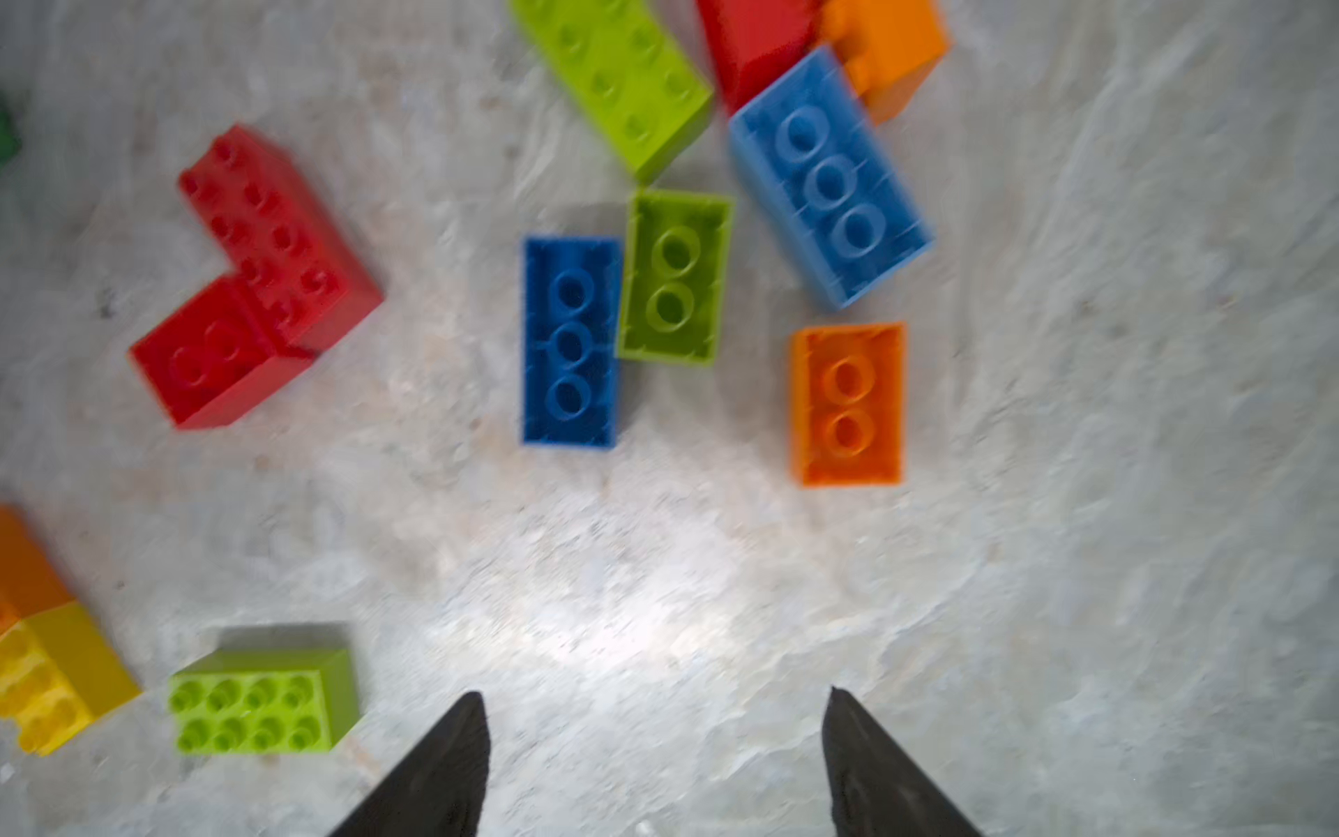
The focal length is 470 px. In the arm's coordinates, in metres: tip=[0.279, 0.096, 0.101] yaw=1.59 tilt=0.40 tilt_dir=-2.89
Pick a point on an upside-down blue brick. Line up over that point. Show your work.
Upside-down blue brick: at (572, 340)
Going straight down, the gripper lands at: (674, 563)
Offset right in the picture ~ -0.035 m
Offset up in the picture ~ 0.078 m
Picture right, in the arm's axes = (cos(yaw), sin(yaw)) = (cos(1.59), sin(1.59)) = (-0.019, 1.000)
Picture up, in the arm's axes = (-sin(yaw), cos(yaw)) = (-1.000, -0.019)
Move = offset right * picture right + offset up * picture up = -0.035 * (-0.019, 1.000) + 0.078 * (-1.000, -0.019) = (-0.077, -0.036) m
Goal = tip + move = (0.279, 0.096) + (-0.077, -0.036) = (0.202, 0.060) m
Length of the move = sqrt((-0.077)**2 + (-0.036)**2) = 0.085 m
Lined up before the move (within 0.02 m)? 0.085 >= 0.02, so no
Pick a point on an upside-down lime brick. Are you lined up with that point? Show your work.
Upside-down lime brick: at (675, 279)
Going straight down, the gripper lands at: (674, 563)
Offset right in the picture ~ 0.001 m
Offset up in the picture ~ 0.096 m
Picture right, in the arm's axes = (cos(yaw), sin(yaw)) = (cos(1.59), sin(1.59)) = (-0.019, 1.000)
Picture up, in the arm's axes = (-sin(yaw), cos(yaw)) = (-1.000, -0.019)
Move = offset right * picture right + offset up * picture up = 0.001 * (-0.019, 1.000) + 0.096 * (-1.000, -0.019) = (-0.096, -0.001) m
Goal = tip + move = (0.279, 0.096) + (-0.096, -0.001) = (0.183, 0.095) m
Length of the move = sqrt((-0.096)**2 + (-0.001)**2) = 0.096 m
Lined up (within 0.02 m)? 0.096 >= 0.02, so no
